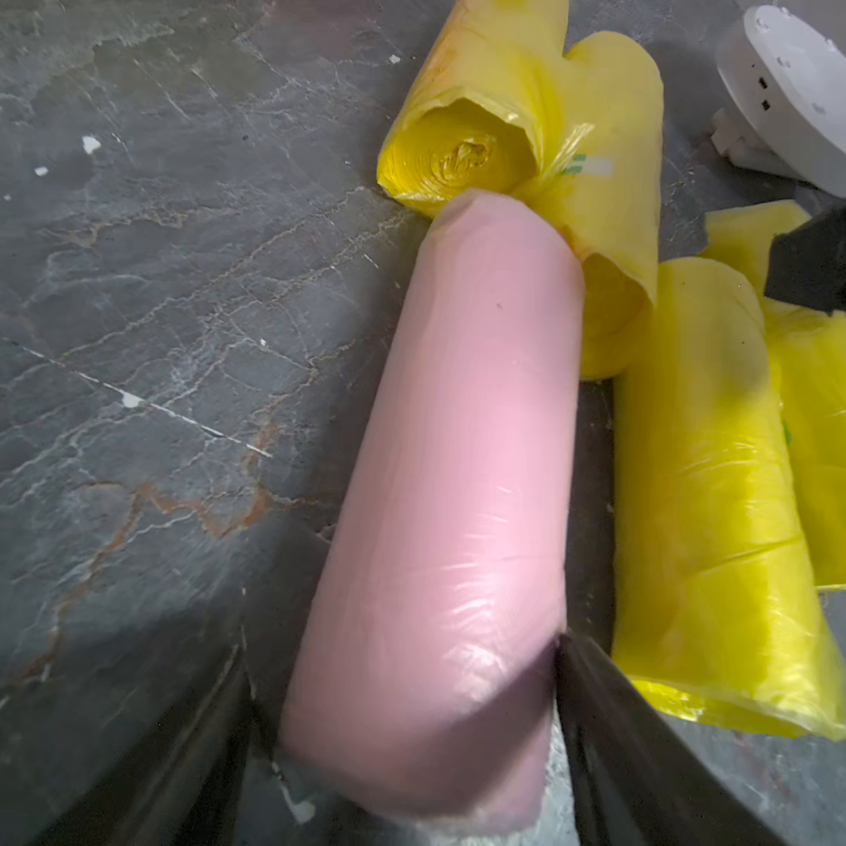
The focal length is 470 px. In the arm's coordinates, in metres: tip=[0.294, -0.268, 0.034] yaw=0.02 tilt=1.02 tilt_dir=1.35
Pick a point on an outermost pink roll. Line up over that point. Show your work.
Outermost pink roll: at (417, 706)
Going straight down, the gripper lands at: (405, 672)
Error right in the image ≈ -0.003 m
Error up in the image ≈ -0.005 m
Image right, in the arm's axes = (cos(yaw), sin(yaw)) = (cos(0.02), sin(0.02)) = (1.000, 0.020)
Image up, in the arm's axes = (-sin(yaw), cos(yaw)) = (-0.020, 1.000)
Move = error right × image right + error up × image up = -0.003 × (1.000, 0.020) + (-0.005) × (-0.020, 1.000) = (-0.003, -0.005) m
New position = tip + move = (0.294, -0.268) + (-0.003, -0.005) = (0.291, -0.273) m
Distance to move = √((-0.003)² + (-0.005)²) = 0.006 m
Lined up to begin with (within 0.02 m)? 0.006 < 0.02, so yes
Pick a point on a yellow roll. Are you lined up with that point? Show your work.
Yellow roll: at (723, 641)
Going straight down, the gripper lands at: (405, 672)
Error right in the image ≈ 0.070 m
Error up in the image ≈ 0.006 m
Image right, in the arm's axes = (cos(yaw), sin(yaw)) = (cos(0.02), sin(0.02)) = (1.000, 0.020)
Image up, in the arm's axes = (-sin(yaw), cos(yaw)) = (-0.020, 1.000)
Move = error right × image right + error up × image up = 0.070 × (1.000, 0.020) + 0.006 × (-0.020, 1.000) = (0.070, 0.007) m
New position = tip + move = (0.294, -0.268) + (0.070, 0.007) = (0.364, -0.261) m
Distance to move = √(0.070² + 0.007²) = 0.070 m
Lined up (within 0.02 m)? 0.070 ≥ 0.02, so no
